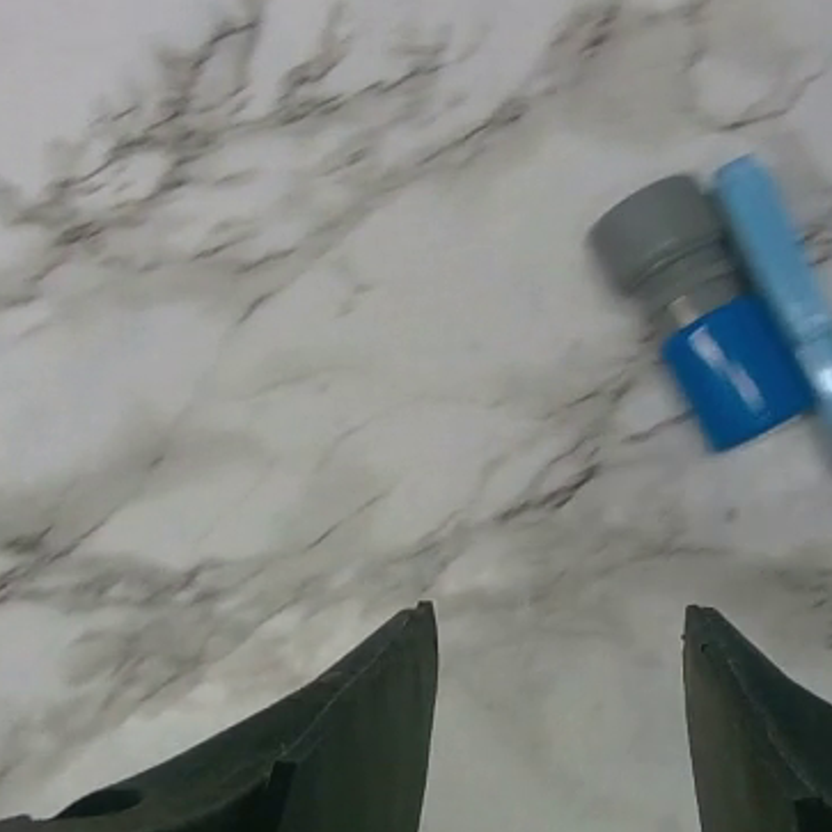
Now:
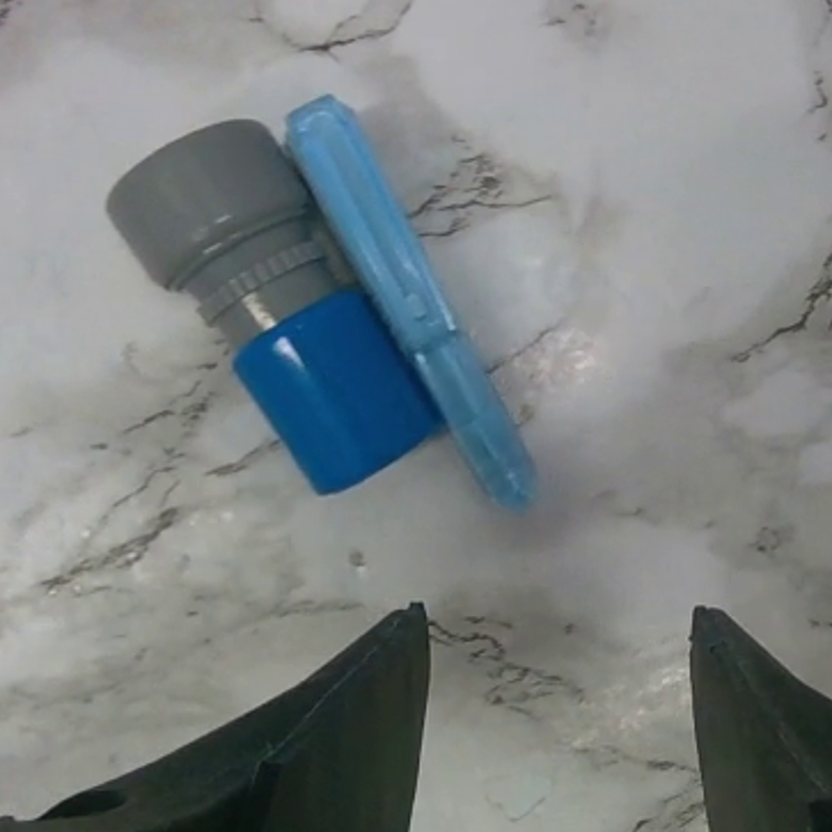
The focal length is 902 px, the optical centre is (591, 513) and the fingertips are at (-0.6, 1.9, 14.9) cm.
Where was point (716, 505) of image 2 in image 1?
out of view
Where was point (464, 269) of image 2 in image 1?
[830, 289]
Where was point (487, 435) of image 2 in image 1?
out of view
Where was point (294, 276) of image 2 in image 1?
[710, 285]
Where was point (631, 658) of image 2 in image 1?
out of view
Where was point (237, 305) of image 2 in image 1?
[669, 306]
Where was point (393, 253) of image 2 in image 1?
[784, 270]
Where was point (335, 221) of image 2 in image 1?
[743, 245]
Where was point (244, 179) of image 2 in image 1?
[685, 215]
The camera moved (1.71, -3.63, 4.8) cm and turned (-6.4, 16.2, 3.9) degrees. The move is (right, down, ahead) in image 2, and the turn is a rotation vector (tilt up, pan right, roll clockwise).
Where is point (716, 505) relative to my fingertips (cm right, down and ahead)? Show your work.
Match in image 1: out of view, so can't triangulate
Estimated depth ≈ 20.3 cm
Right of the camera = (x - centre x) * depth / focal length = (716 - 591) * 20.3 / 902 = 2.8 cm
Down from the camera = (y - centre y) * depth / focal length = (505 - 513) * 20.3 / 902 = -0.2 cm
From the fingertips = (right, down, depth) - fingertips = (2.8, -0.2, 20.3) - (-0.6, 1.9, 14.9) = (3.4, -2.1, 5.4) cm
If I closed now, would that point be between the fingertips? no
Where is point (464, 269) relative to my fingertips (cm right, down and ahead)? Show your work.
Match in image 1: (830, 289)
Lens distortion: small
Corrected for the turn = (830, 289) rotated by (6.4, -16.2, -3.9) degrees = (554, 180)
Shift in x = 554 - 464 = 90 px
Pixels from centre = 554 - 591 = -37 px
Depth = (focal length * move right - pixels from centre * move ahead) / shift = (902 * 1.71 - (-37) * 4.8) / 90 = (1542.42 - (-177.6)) / 90 = 1720.02 / 90 = 19.1 cm
Right of the camera = (x - centre x) * depth / focal length = (464 - 591) * 19.1 / 902 = -2.7 cm
Down from the camera = (y - centre y) * depth / focal length = (269 - 513) * 19.1 / 902 = -5.2 cm
From the fingertips = (right, down, depth) - fingertips = (-2.7, -5.2, 19.1) - (-0.6, 1.9, 14.9) = (-2.1, -7.1, 4.2) cm
If I closed now, would that point be between the fingertips? no
